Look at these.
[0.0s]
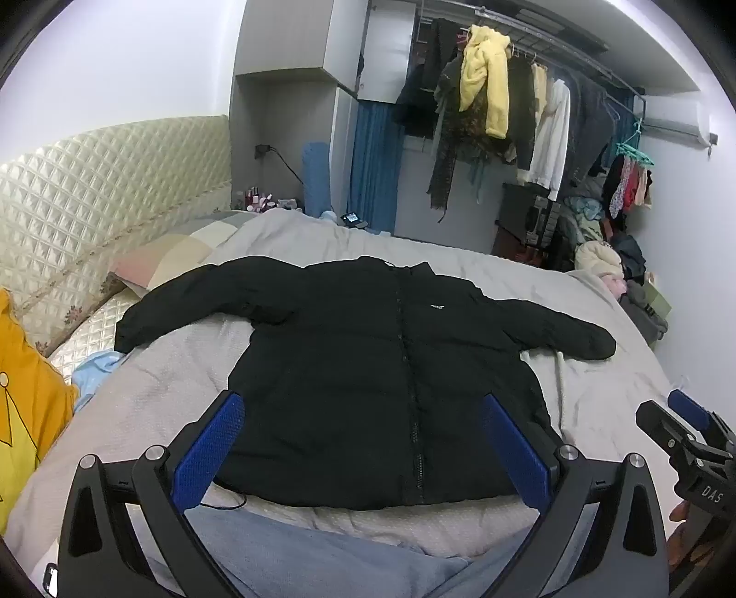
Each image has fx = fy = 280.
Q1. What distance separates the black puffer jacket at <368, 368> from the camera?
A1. Along the camera's viewing axis, the black puffer jacket at <368, 368> is 0.476 m out.

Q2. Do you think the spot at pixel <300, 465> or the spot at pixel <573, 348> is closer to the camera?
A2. From the camera's viewpoint, the closer of the spot at pixel <300, 465> and the spot at pixel <573, 348> is the spot at pixel <300, 465>.

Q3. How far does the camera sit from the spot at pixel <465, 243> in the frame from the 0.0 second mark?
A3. The spot at pixel <465, 243> in the frame from the 0.0 second mark sits 2.585 m from the camera.

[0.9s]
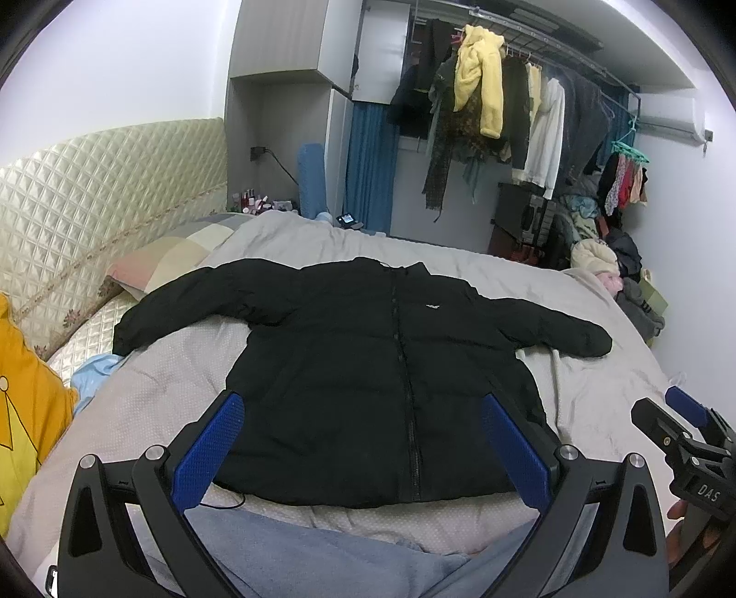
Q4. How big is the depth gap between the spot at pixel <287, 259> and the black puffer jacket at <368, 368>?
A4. Seen from the camera, the spot at pixel <287, 259> lies further off than the black puffer jacket at <368, 368> by about 0.422 m.

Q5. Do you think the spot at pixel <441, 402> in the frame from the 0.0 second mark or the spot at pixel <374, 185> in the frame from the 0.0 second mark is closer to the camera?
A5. Weighing the spot at pixel <441, 402> in the frame from the 0.0 second mark against the spot at pixel <374, 185> in the frame from the 0.0 second mark for camera distance, the nearer is the spot at pixel <441, 402> in the frame from the 0.0 second mark.

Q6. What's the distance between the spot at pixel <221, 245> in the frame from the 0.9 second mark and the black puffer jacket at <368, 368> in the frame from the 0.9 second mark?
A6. Going straight from the spot at pixel <221, 245> in the frame from the 0.9 second mark to the black puffer jacket at <368, 368> in the frame from the 0.9 second mark covers 0.618 m.

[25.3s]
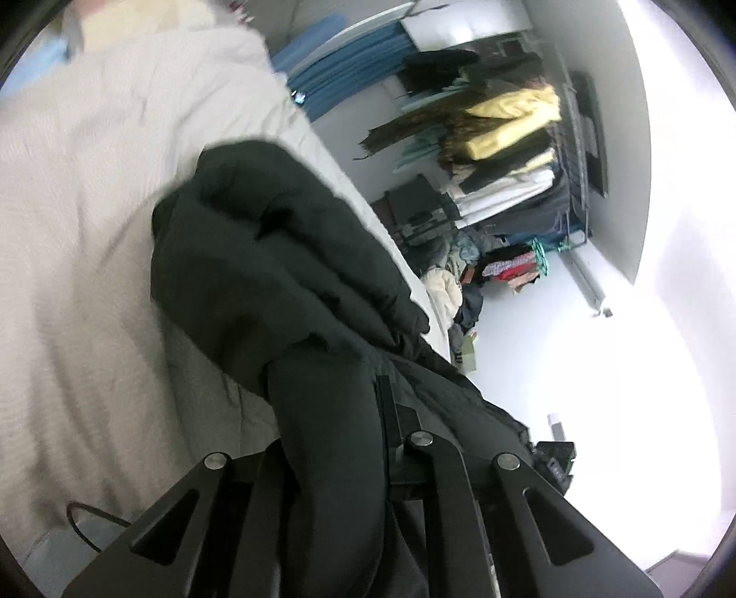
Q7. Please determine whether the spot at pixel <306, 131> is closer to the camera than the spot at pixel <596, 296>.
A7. Yep.

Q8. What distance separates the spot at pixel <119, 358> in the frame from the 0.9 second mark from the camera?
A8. The spot at pixel <119, 358> in the frame from the 0.9 second mark is at a depth of 0.470 m.

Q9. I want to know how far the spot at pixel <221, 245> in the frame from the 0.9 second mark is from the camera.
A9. The camera is separated from the spot at pixel <221, 245> in the frame from the 0.9 second mark by 0.791 m.

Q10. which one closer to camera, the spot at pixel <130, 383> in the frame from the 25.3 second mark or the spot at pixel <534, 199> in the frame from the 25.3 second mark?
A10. Comparing the spot at pixel <130, 383> in the frame from the 25.3 second mark and the spot at pixel <534, 199> in the frame from the 25.3 second mark, the smaller distance from the camera belongs to the spot at pixel <130, 383> in the frame from the 25.3 second mark.

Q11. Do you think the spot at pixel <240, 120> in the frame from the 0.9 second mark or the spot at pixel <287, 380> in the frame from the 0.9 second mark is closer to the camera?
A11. Between the spot at pixel <240, 120> in the frame from the 0.9 second mark and the spot at pixel <287, 380> in the frame from the 0.9 second mark, the one more in the foreground is the spot at pixel <287, 380> in the frame from the 0.9 second mark.

